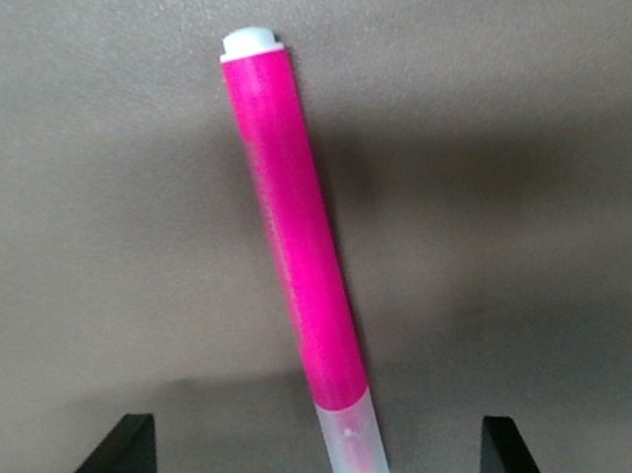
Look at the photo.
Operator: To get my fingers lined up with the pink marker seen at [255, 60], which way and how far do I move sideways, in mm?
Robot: 12 mm to the left to line up with the pink marker seen at [255, 60].
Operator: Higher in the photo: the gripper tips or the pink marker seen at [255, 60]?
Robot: The pink marker seen at [255, 60] is higher in the photo.
